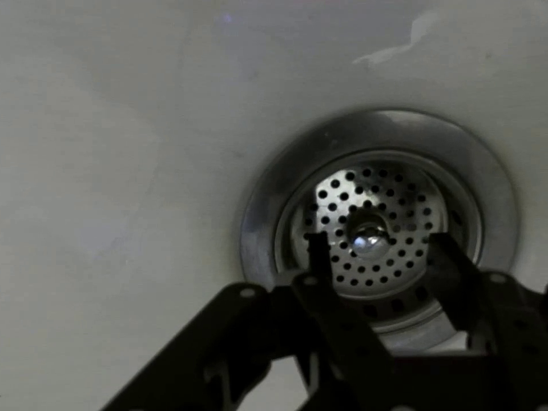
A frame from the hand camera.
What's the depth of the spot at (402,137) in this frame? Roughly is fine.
15 centimeters

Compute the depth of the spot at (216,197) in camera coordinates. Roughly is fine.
16 centimeters

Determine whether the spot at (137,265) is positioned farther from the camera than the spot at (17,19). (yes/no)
yes

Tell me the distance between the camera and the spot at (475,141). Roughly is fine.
15 centimeters

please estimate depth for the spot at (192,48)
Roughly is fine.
14 centimeters

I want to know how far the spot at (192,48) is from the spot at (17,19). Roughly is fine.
5 centimeters

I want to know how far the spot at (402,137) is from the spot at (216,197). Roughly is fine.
7 centimeters

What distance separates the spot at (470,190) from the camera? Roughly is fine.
16 centimeters

